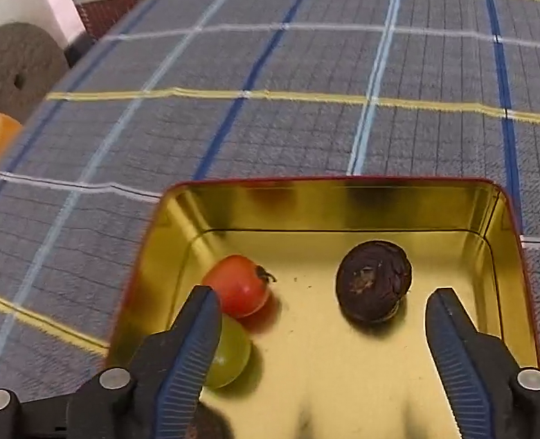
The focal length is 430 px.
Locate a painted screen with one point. not in frame
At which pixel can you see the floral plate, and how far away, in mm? floral plate not visible
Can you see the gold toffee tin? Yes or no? yes
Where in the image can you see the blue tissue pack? no blue tissue pack visible
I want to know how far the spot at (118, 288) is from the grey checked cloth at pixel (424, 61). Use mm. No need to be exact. 298
